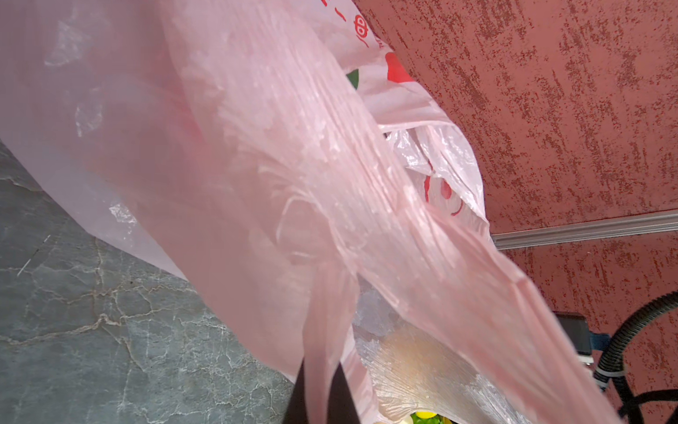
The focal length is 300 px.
What's the camera depth reading for the surface at 499,232? In cm, please. Return JSON.
Answer:
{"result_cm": 93.5}
What is the distance between the camera and the surface at 459,24? In cm, please. Return JSON.
Answer:
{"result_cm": 45.9}
What's the distance between the surface at 116,313 and the surface at 112,392? In cm, please. Return JSON.
Answer:
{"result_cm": 4.5}
In this picture, how far from the camera is the surface at 521,126? In cm, please. Return JSON.
Answer:
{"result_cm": 59.6}
Would you say the surface at 116,313 sits under 9.3 cm away from the camera? Return JSON.
Answer:
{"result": false}
camera to the surface at 127,327 distance pls
In cm, please. Return JSON.
Answer:
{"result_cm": 20.0}
Tell me how far into the scene the surface at 112,392 sits, measured from the camera. In cm, please. Return JSON.
Answer:
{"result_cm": 18.9}
